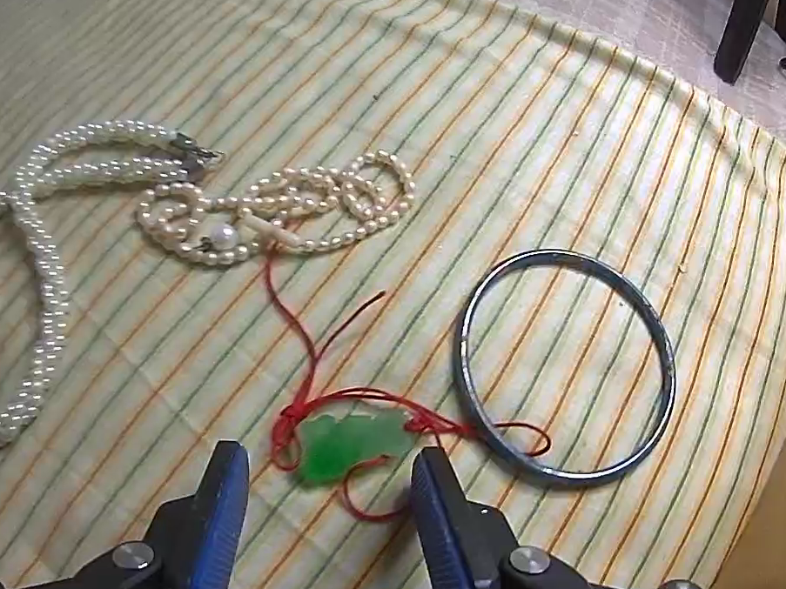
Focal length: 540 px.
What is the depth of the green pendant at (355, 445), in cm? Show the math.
Physical size: about 3.0 cm
Endpoints: (301, 451), (416, 440)
Apparent size = sqrt((416 - 301)^2 + (451 - 440)^2) = 116 px
Distance = focal length * physical size / apparent size = 540 * 3.0 / 116 = 14.0 cm
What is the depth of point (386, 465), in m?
0.134
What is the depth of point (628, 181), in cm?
16.5
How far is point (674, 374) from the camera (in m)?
0.135
